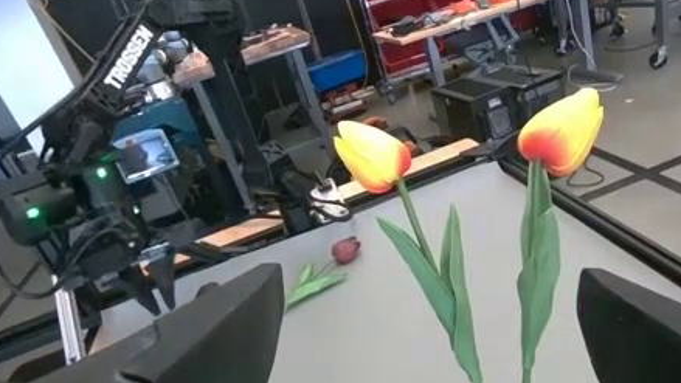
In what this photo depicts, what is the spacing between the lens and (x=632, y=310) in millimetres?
82

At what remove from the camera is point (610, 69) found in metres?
3.542

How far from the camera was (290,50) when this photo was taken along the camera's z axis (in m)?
2.842

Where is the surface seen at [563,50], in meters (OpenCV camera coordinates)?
(1.757, -1.110, 3.791)

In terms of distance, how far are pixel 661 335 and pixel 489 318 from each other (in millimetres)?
505

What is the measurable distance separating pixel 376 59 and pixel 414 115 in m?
0.681

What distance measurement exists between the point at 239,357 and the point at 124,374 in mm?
24

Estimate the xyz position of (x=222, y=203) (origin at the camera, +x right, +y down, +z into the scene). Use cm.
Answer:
(-66.6, 7.2, 295.2)

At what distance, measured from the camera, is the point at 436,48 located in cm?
324.0

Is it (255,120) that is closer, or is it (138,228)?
(138,228)

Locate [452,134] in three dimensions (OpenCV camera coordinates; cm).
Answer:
(60.3, -30.7, 265.3)

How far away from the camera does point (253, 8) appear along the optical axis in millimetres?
3967

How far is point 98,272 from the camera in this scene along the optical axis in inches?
24.96

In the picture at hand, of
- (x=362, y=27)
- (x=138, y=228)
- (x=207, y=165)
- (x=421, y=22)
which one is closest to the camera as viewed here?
(x=138, y=228)

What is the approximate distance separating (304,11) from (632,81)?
2473mm

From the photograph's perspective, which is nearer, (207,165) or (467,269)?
(467,269)

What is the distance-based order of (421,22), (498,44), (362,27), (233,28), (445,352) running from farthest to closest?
(362,27)
(498,44)
(421,22)
(233,28)
(445,352)

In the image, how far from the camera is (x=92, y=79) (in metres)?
0.635

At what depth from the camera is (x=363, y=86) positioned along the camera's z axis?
4.019m

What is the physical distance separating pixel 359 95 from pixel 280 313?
4000 millimetres

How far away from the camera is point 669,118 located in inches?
102.09

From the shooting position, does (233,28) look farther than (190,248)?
No

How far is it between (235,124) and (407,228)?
0.311m
